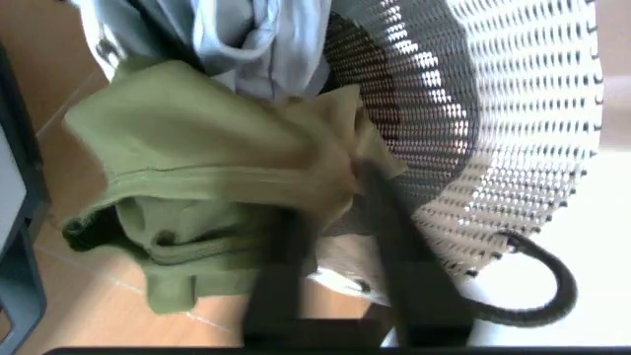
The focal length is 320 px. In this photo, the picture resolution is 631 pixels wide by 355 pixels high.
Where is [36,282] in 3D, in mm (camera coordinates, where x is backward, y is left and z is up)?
(-343, 300, -110)

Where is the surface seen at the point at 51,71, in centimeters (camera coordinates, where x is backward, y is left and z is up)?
(-47.0, 39.0, 16.2)

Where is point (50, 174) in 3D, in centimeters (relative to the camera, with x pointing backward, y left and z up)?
(-49.3, 40.9, 1.0)

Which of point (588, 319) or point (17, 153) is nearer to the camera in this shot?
point (17, 153)

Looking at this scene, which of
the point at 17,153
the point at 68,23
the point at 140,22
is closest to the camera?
the point at 140,22

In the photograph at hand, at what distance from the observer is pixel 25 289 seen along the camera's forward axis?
33.7 cm

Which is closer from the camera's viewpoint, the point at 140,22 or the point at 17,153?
the point at 140,22

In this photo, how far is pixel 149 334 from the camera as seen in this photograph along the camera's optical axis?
0.586m

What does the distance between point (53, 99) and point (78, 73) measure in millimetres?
52

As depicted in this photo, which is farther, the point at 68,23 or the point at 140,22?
the point at 68,23

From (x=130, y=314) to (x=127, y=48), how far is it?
23.06 inches

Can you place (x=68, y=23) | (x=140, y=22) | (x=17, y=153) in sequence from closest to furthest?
(x=140, y=22)
(x=17, y=153)
(x=68, y=23)

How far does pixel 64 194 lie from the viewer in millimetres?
500

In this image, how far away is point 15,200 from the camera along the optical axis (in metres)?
0.305

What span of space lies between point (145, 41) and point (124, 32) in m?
0.010

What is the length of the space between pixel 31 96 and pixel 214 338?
0.520m

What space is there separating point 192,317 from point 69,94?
0.442m

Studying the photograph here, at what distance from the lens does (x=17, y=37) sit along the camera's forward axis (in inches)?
17.61

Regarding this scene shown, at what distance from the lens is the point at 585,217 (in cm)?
62.0

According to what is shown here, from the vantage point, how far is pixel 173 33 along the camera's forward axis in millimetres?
158

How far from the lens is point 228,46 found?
167mm

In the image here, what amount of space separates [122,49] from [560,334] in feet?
2.463

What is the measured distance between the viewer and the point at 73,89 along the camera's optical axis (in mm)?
486
